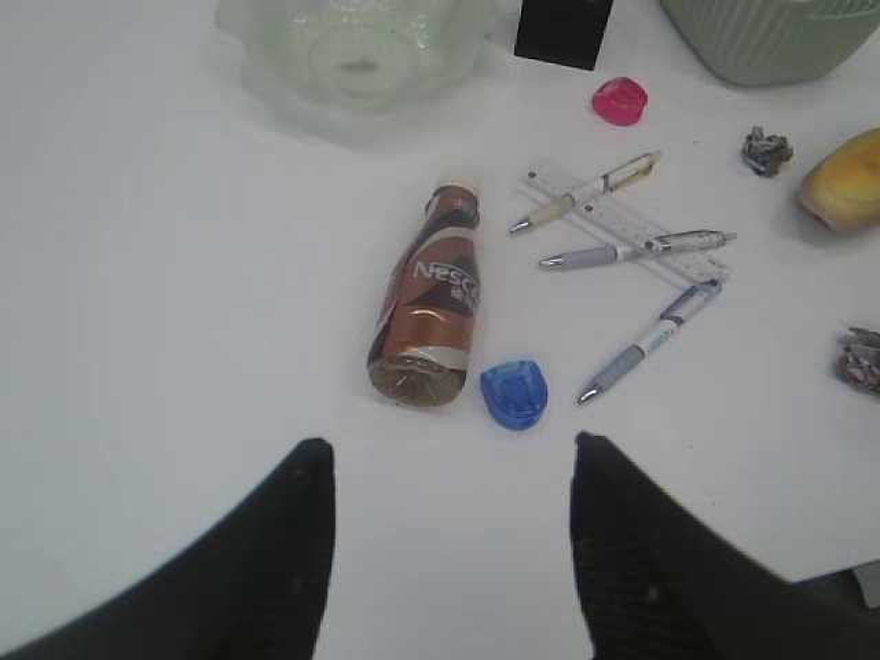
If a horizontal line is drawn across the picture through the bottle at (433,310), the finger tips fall below it.
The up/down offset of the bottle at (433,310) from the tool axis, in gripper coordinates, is 6.6 cm down.
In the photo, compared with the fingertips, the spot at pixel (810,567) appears lower.
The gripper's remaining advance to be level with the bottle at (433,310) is 25.6 cm.
